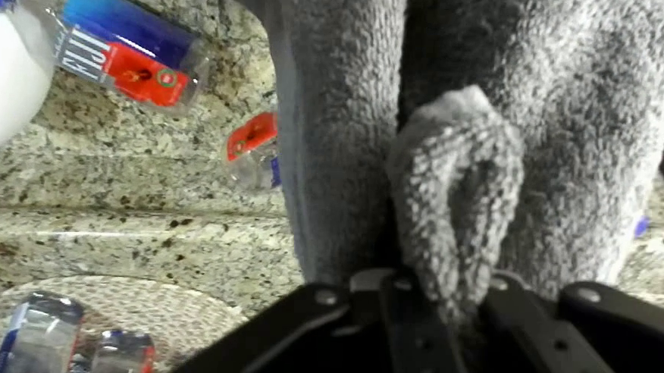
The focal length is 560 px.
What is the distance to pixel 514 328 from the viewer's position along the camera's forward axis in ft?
0.359

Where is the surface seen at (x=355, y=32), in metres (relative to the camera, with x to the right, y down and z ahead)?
(0.006, -0.038, 0.140)

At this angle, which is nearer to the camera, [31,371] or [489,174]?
[489,174]

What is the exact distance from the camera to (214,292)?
1.929ft

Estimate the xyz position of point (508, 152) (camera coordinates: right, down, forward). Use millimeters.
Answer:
(40, -8, 127)

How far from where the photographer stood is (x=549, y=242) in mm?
151

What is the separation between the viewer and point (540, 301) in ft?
0.406

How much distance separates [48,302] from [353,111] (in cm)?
55.0

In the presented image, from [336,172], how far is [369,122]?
0.049 feet

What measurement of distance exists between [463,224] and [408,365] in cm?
4.5

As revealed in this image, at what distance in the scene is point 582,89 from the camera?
154mm

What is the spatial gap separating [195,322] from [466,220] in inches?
21.76

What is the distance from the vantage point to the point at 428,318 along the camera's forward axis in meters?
0.111

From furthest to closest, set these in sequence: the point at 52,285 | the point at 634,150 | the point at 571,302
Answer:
the point at 52,285 → the point at 634,150 → the point at 571,302

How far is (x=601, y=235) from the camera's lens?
15.2 centimetres

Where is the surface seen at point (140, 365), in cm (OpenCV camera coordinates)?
(-22.0, 20.5, 62.5)

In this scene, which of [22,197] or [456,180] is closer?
[456,180]

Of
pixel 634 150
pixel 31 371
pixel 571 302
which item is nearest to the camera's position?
pixel 571 302

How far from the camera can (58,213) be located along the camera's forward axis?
0.534 metres

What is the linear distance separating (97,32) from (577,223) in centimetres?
38.7

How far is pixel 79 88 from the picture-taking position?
1.774 ft

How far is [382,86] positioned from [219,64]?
41.3 centimetres

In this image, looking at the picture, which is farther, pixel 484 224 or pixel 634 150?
pixel 634 150
